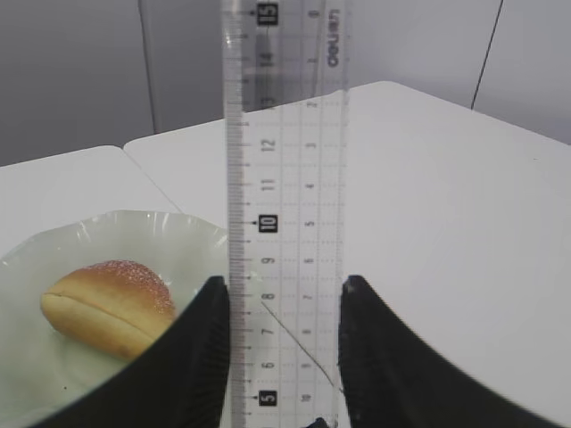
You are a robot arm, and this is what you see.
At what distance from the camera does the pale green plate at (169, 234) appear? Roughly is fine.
41 cm
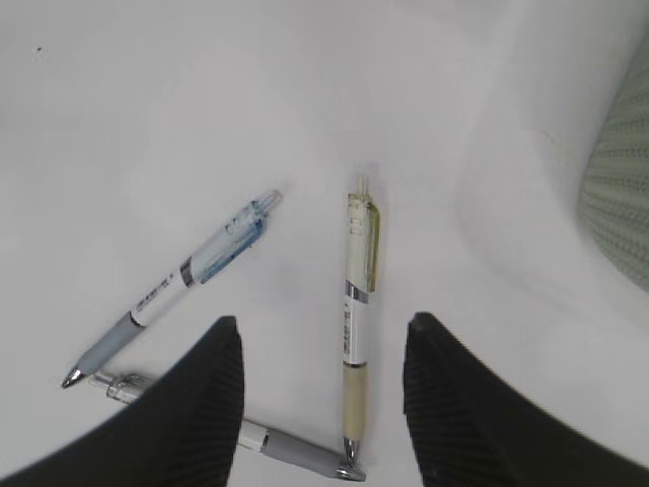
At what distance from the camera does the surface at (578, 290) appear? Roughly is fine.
25 cm
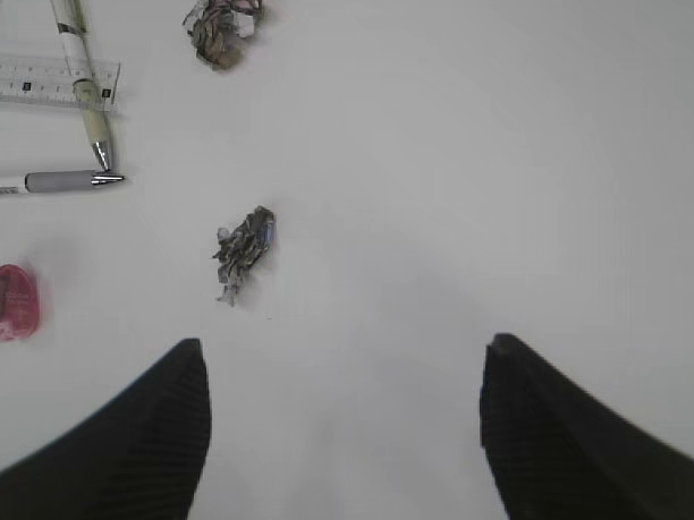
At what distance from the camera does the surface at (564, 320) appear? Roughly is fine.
29 cm
